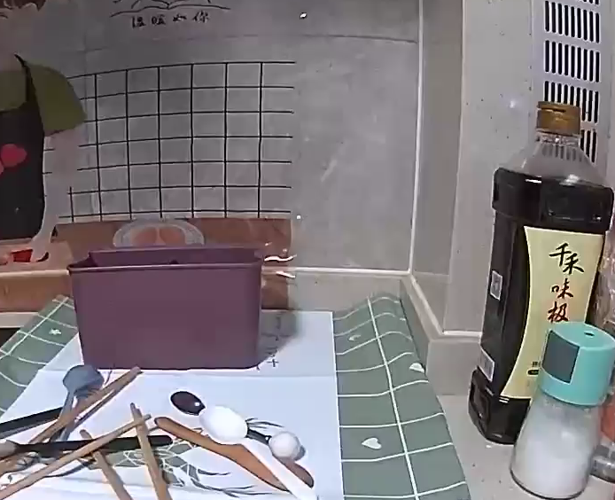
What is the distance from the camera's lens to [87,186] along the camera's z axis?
25.93 inches

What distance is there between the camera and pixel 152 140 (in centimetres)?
64.6

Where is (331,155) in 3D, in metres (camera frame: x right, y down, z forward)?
(0.029, -0.114, 0.647)

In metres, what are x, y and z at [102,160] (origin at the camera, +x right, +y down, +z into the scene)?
(-0.253, -0.123, 0.652)

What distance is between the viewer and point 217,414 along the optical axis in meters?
0.404

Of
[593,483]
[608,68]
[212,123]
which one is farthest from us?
[212,123]

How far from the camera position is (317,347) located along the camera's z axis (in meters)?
0.575

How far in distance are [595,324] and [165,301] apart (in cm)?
37.3

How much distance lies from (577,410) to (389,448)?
0.145 metres

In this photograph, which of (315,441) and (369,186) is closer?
(315,441)

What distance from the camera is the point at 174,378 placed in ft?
1.619

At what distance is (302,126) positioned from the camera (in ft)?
2.099

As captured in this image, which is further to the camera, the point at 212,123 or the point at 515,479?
the point at 212,123

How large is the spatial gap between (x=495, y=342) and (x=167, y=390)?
28.8 cm

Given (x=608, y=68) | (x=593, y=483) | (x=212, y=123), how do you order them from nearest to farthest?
(x=593, y=483) < (x=608, y=68) < (x=212, y=123)

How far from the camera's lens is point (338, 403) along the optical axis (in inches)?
17.86

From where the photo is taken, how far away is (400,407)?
43.6 cm

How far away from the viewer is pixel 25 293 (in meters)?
0.679

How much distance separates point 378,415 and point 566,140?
26.7cm

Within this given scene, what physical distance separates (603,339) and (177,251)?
0.415m

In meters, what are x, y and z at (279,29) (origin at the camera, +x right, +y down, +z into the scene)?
(-0.030, -0.266, 0.614)

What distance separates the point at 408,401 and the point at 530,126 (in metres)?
0.261

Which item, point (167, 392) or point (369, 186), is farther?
point (369, 186)
